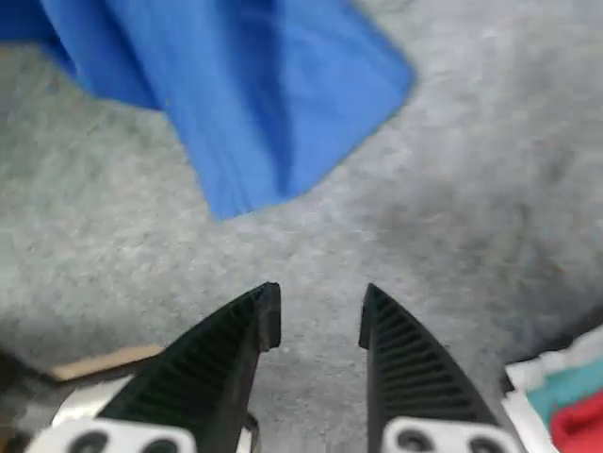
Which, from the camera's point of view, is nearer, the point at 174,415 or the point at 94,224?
the point at 174,415

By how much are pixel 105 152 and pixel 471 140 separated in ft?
0.546

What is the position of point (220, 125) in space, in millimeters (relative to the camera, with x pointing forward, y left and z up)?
(189, 40, 45)

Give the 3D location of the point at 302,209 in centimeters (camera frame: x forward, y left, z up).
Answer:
(20.3, 0.4, 0.9)

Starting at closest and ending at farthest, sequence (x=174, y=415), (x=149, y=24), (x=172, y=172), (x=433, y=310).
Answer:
(x=174, y=415) < (x=149, y=24) < (x=172, y=172) < (x=433, y=310)

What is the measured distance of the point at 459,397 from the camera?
84 millimetres

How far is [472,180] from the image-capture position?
20.3cm

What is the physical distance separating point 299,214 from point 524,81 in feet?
0.387

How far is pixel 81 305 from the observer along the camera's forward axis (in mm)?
213

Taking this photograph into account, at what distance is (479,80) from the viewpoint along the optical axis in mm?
190

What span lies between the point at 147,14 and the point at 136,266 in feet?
0.369

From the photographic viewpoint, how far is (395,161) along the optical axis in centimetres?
19.9

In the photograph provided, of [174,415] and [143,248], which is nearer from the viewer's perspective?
[174,415]

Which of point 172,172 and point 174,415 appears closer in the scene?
point 174,415

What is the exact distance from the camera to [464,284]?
0.720 feet

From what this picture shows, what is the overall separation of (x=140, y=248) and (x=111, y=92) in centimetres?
7.3

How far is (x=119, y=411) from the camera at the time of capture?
0.079 metres

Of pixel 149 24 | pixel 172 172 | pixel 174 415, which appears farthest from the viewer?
pixel 172 172

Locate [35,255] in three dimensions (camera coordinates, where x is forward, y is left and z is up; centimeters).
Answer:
(20.3, 13.1, -1.3)

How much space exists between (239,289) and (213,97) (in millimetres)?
93

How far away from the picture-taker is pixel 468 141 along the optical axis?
0.197 m

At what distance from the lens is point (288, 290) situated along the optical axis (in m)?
0.216

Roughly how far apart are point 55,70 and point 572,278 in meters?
0.264
